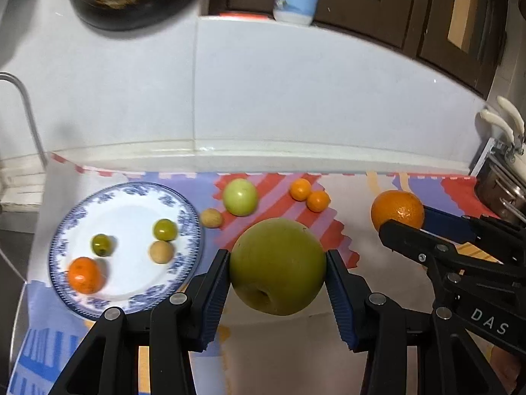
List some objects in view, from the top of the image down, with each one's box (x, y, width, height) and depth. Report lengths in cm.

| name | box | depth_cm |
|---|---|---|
| blue and white plate | [49, 182, 153, 138] | 27.6 |
| small beige round fruit | [200, 208, 23, 20] | 27.8 |
| small green fruit | [153, 219, 25, 22] | 24.7 |
| small green fruit | [91, 234, 21, 23] | 21.0 |
| small beige round fruit | [149, 240, 25, 24] | 22.4 |

